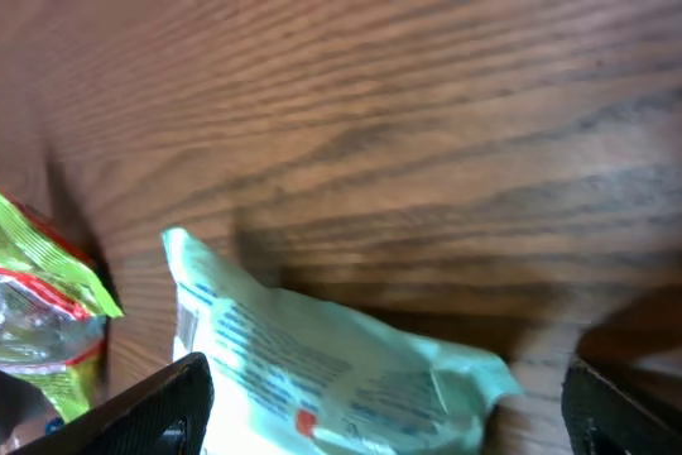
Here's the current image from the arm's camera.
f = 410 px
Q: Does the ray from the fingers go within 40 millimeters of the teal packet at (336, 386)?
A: yes
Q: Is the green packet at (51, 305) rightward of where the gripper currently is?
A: no
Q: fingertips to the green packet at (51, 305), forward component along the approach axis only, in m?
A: 0.141 meters forward.
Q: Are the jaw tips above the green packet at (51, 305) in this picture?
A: No.
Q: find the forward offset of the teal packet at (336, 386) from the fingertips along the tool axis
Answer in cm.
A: Roughly 1.3 centimeters.
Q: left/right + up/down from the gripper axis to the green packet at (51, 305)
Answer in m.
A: 0.214 meters left, 0.082 meters down.
